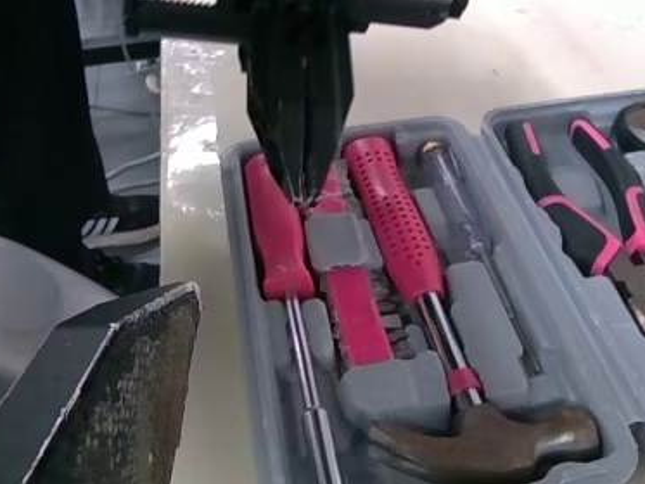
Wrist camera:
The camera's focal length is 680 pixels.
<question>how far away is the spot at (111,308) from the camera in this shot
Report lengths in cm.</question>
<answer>8.3 centimeters</answer>
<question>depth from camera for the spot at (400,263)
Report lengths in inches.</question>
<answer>10.9 inches</answer>
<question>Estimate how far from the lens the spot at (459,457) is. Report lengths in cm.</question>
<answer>21.8 centimeters</answer>
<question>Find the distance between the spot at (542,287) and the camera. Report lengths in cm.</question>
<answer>26.3 centimeters</answer>
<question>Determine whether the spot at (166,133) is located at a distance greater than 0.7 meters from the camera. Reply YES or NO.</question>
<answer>NO</answer>
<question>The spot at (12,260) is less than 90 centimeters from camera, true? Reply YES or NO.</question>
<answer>YES</answer>
